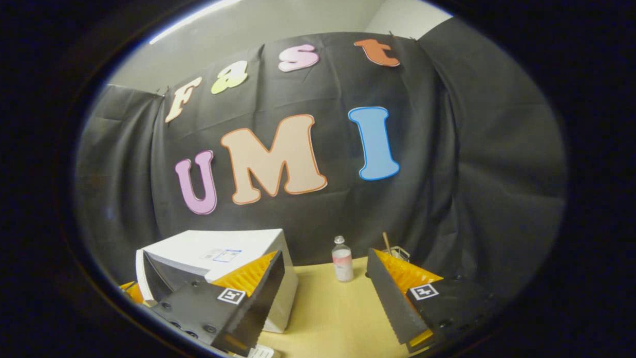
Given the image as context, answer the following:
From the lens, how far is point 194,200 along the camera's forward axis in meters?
0.599

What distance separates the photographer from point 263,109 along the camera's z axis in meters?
0.578

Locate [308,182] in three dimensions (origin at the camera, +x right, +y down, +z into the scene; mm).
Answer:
(-33, 15, 569)

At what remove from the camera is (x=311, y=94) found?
22.42 inches

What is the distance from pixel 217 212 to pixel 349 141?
618mm

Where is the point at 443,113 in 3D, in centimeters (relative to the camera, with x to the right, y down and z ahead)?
(57.4, -35.3, 54.0)

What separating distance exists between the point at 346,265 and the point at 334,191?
0.286m

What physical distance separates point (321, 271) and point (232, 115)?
2.587ft

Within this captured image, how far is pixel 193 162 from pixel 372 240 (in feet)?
2.815

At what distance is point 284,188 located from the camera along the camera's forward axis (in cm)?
57.3

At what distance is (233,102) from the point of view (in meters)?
0.585

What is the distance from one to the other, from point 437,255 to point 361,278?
18.61 inches

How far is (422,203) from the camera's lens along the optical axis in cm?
57.6

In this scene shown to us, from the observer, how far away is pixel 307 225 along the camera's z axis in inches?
22.71

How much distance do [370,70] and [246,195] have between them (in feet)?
2.599

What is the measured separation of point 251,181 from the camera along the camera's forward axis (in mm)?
576

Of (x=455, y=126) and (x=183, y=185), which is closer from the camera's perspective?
(x=455, y=126)

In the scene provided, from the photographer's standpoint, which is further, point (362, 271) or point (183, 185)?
point (183, 185)

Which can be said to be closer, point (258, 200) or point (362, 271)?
point (362, 271)

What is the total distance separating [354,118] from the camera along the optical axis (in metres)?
0.563

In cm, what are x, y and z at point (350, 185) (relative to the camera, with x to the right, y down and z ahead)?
(11.4, 2.5, 57.0)
